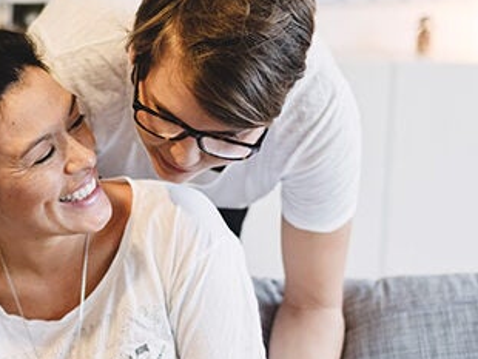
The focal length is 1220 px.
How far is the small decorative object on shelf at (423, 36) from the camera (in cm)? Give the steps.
Opposite edges: (425, 15), (421, 56)
True span ≈ 11.8 cm
Span in the image = sqrt((425 - 421)^2 + (56 - 15)^2) = 41 px
Distance from the camera = focal length * true span / span in the image = 1220 * 11.8 / 41 = 351.1 cm
